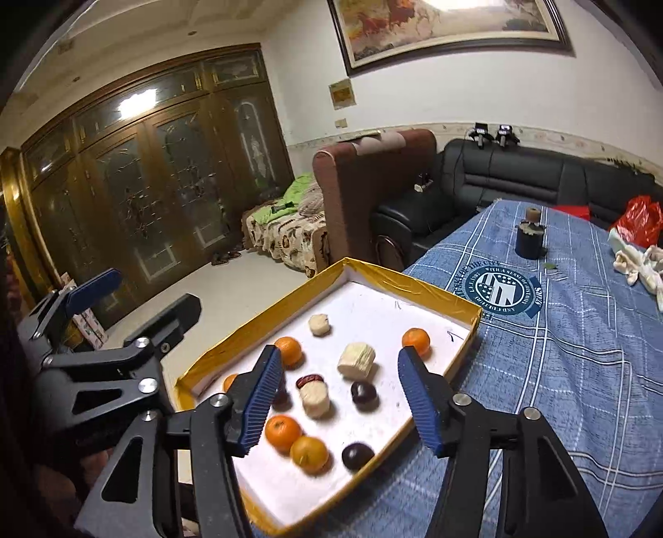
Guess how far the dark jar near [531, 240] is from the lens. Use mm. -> 369 millimeters.
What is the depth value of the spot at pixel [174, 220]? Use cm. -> 237.2 centimeters.
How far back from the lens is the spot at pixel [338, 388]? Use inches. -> 10.4 inches.
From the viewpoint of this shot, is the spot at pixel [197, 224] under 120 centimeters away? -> No.
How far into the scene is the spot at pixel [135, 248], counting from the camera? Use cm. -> 213.6 centimeters.
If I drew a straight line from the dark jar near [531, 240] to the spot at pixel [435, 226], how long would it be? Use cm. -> 101.6 centimeters.
